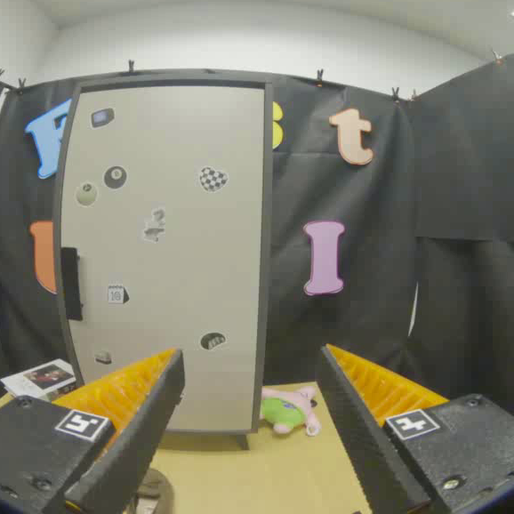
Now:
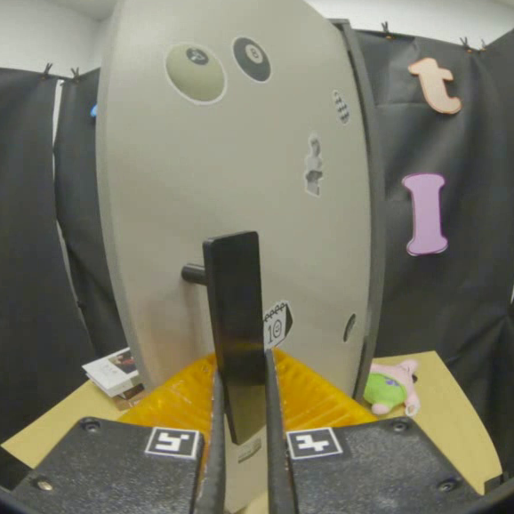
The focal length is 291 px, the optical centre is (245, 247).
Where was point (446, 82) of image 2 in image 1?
[363, 133]
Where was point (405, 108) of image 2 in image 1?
[318, 158]
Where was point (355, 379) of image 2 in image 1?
[253, 400]
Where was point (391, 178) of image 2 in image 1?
[294, 224]
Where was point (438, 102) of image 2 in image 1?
[350, 153]
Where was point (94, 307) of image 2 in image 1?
[6, 324]
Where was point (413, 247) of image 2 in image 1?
[309, 288]
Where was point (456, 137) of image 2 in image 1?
[363, 187]
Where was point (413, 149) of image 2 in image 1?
[320, 197]
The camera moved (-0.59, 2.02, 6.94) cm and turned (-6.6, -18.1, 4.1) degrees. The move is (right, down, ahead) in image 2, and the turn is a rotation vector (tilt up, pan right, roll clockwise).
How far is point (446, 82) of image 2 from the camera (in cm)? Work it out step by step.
In image 1: (363, 133)
Lens distortion: too large to triangulate
Depth by eye: about 70.9 cm
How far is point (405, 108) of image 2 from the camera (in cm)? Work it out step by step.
In image 1: (318, 158)
Lens distortion: too large to triangulate
Depth by eye: about 78.2 cm
